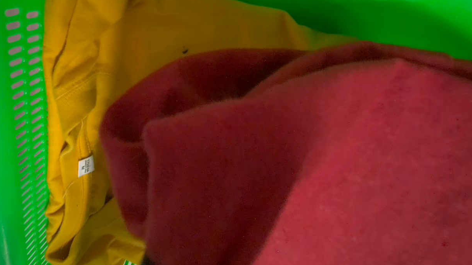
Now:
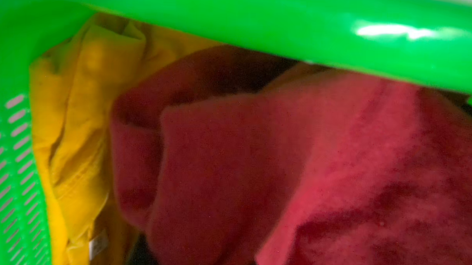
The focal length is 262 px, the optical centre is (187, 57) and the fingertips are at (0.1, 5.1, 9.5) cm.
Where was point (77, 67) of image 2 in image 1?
out of view
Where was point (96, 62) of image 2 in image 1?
out of view
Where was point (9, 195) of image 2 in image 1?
[21, 88]
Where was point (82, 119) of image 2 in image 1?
[80, 38]
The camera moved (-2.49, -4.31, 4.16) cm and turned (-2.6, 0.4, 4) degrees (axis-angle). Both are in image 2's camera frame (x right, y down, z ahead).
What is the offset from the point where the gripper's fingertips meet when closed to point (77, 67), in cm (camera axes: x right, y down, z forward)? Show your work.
Same point in image 1: out of view, so can't triangulate
Depth ≈ 11.7 cm
Right of the camera = (x - centre x) * depth / focal length = (77 - 187) * 11.7 / 262 = -4.9 cm
Down from the camera = (y - centre y) * depth / focal length = (67 - 57) * 11.7 / 262 = 0.4 cm
From the fingertips = (right, down, depth) - fingertips = (-4.9, 0.4, 11.7) - (0.1, 5.1, 9.5) = (-5.0, -4.7, 2.2) cm
If I closed now, would that point be between the fingertips? no
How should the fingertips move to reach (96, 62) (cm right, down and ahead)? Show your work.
Same point in image 1: out of view, so can't triangulate
Depth ≈ 11.7 cm
Right of the camera = (x - centre x) * depth / focal length = (96 - 187) * 11.7 / 262 = -4.1 cm
Down from the camera = (y - centre y) * depth / focal length = (62 - 57) * 11.7 / 262 = 0.2 cm
From the fingertips = (right, down, depth) - fingertips = (-4.1, 0.2, 11.7) - (0.1, 5.1, 9.5) = (-4.2, -4.9, 2.2) cm
If I closed now, would that point be between the fingertips? no
